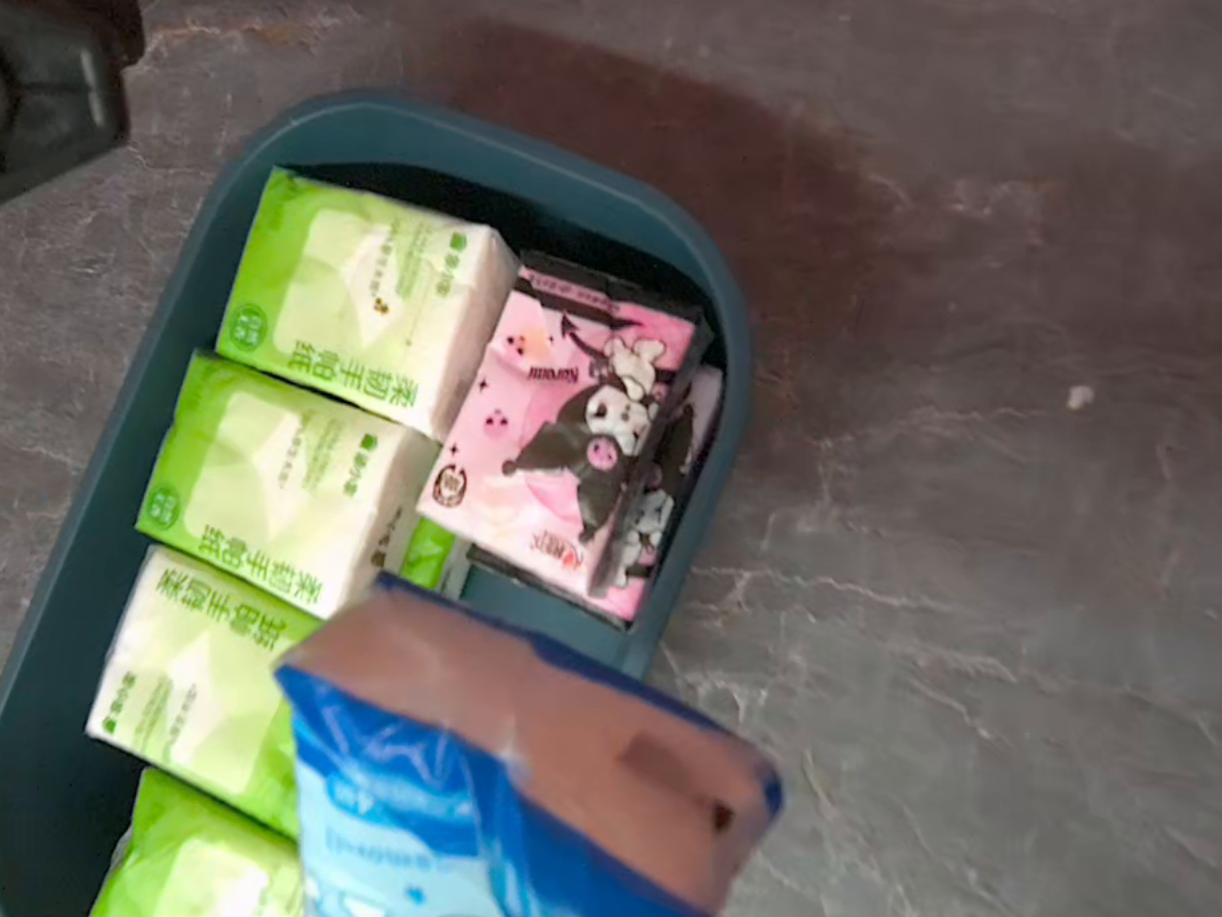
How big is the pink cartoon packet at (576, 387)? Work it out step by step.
Physical size: about 7.2 cm
Endpoints: (500, 558), (622, 285)
Size in pixels = sqrt((622 - 500)^2 + (558 - 285)^2) = 299 px
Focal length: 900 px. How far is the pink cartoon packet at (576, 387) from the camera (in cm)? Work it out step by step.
Depth = focal length * physical size / size in pixels = 900 * 7.2 / 299 = 21.7 cm
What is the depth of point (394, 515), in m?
0.244
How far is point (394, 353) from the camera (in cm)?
23.8
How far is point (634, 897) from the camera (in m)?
0.076
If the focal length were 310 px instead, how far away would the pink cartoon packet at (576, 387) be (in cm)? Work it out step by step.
Depth = focal length * physical size / size in pixels = 310 * 7.2 / 299 = 7.5 cm
